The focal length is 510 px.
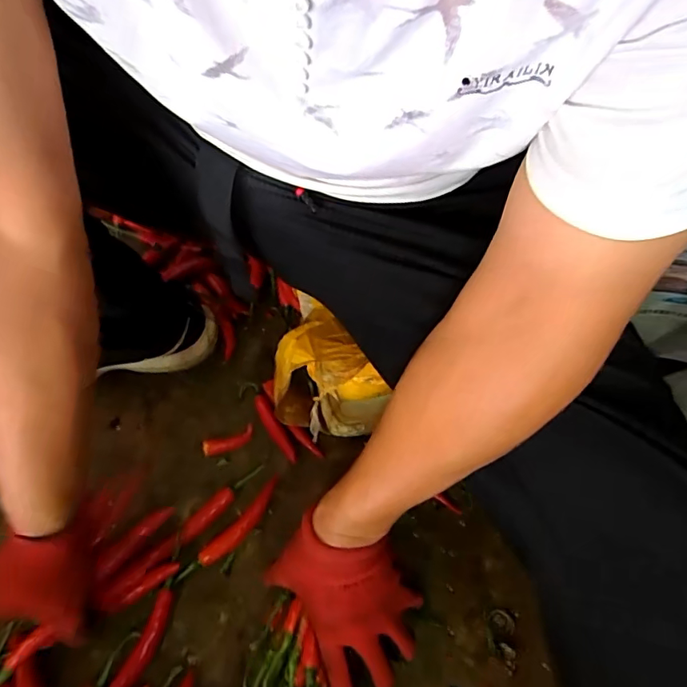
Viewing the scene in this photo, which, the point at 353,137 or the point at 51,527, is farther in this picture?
the point at 51,527

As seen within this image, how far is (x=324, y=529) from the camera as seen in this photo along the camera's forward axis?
1.360 ft

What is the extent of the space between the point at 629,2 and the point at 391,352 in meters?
0.282

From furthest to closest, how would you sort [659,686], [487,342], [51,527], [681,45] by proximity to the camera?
[51,527]
[659,686]
[487,342]
[681,45]

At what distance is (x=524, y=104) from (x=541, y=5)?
4.7 centimetres

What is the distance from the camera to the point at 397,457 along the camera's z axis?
34.7 centimetres

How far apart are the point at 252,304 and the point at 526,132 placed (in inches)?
18.50

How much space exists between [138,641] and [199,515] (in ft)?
0.379

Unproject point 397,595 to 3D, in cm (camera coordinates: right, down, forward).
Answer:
(4.6, 21.5, 44.1)

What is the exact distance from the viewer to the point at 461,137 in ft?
0.831

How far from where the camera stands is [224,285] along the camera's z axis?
0.667 metres

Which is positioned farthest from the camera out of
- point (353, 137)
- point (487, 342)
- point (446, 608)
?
point (446, 608)

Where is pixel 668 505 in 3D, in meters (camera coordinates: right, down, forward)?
(0.224, 0.112, 0.356)

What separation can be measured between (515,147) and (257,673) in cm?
46.1

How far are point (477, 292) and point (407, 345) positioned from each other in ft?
0.390

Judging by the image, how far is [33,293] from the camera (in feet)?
1.009

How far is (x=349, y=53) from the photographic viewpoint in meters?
0.222

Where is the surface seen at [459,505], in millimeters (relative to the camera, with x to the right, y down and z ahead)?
(124, 173, 550)

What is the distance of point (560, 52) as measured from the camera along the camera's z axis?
0.208 m

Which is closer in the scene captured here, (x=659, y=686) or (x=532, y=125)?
(x=532, y=125)

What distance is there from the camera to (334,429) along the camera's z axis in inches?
22.15

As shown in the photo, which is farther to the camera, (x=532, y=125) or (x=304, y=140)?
(x=304, y=140)

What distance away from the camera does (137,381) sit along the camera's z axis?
609 mm
